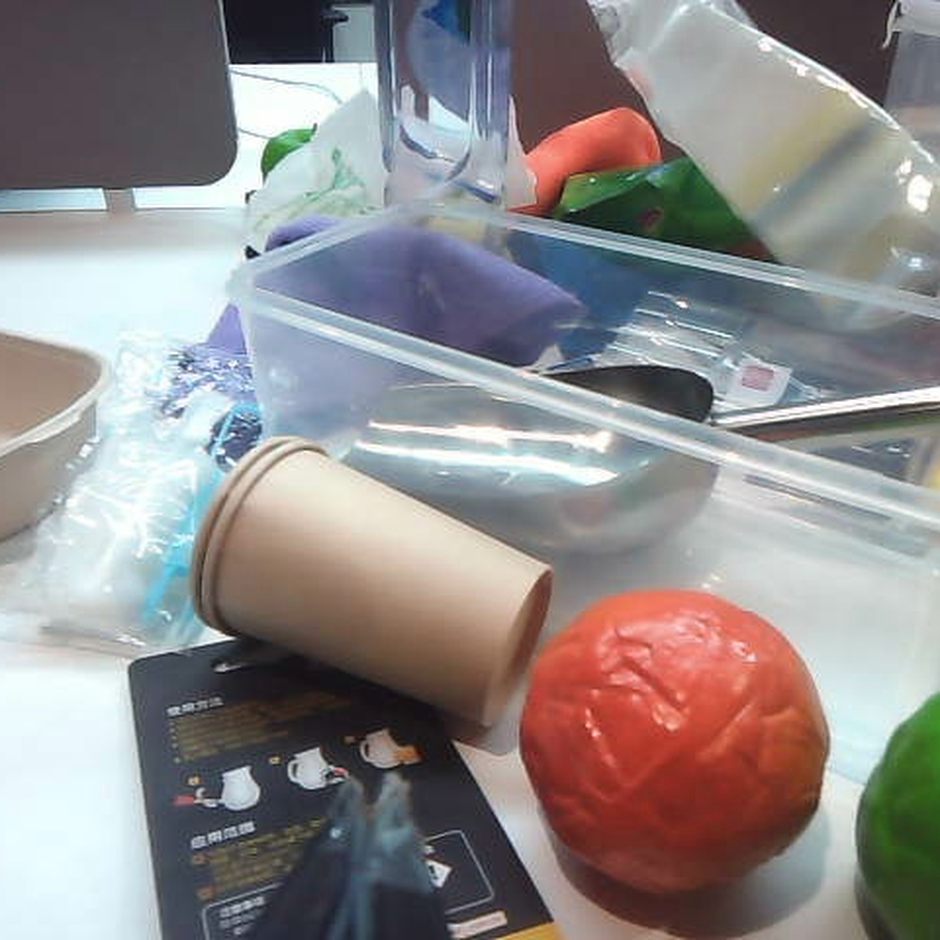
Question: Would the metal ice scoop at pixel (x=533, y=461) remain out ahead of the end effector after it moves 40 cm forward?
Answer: no

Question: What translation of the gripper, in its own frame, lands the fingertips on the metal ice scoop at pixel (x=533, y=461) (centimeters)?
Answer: 3.0 cm right; 5.4 cm down; 18.4 cm forward

